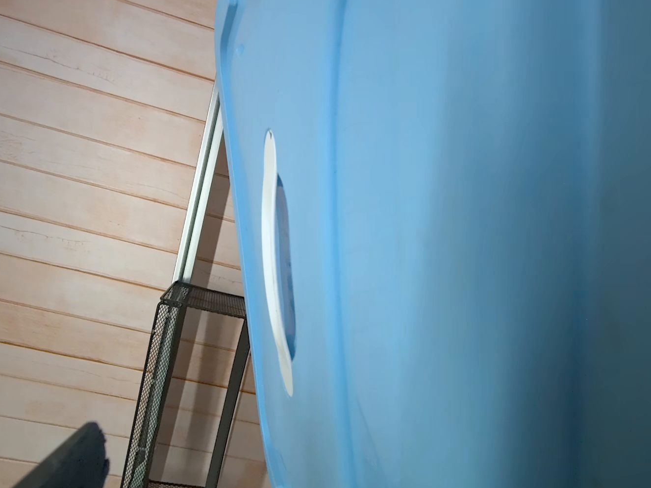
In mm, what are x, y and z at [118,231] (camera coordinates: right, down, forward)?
(-356, -21, 511)

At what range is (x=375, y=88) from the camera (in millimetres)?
79

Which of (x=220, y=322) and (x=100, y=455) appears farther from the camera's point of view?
(x=220, y=322)

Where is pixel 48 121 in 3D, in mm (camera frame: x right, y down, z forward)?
(-455, -190, 469)

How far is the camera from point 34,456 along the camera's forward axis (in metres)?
0.485

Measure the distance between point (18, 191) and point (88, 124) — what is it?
15.7 cm

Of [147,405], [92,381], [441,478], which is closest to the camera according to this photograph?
[441,478]

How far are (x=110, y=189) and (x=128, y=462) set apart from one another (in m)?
0.391

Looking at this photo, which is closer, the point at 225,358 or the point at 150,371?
the point at 150,371

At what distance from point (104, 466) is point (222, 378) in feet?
1.769

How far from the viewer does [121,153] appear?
0.504 metres

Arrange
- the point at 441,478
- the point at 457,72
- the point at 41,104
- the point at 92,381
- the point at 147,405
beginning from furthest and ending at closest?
the point at 92,381, the point at 41,104, the point at 147,405, the point at 441,478, the point at 457,72

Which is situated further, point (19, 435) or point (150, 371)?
point (19, 435)

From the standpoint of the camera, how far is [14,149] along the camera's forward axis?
458 mm

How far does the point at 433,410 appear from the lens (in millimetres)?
89

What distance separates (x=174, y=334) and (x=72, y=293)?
0.788 ft

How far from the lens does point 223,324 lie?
569 mm

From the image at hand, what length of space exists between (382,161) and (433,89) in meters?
0.015

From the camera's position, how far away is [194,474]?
0.572m

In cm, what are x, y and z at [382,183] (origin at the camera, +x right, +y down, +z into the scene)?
(1.2, -1.2, 7.6)

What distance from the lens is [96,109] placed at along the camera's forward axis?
0.488 m

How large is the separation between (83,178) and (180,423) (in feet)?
1.447

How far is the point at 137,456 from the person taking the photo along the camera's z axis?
0.407 m
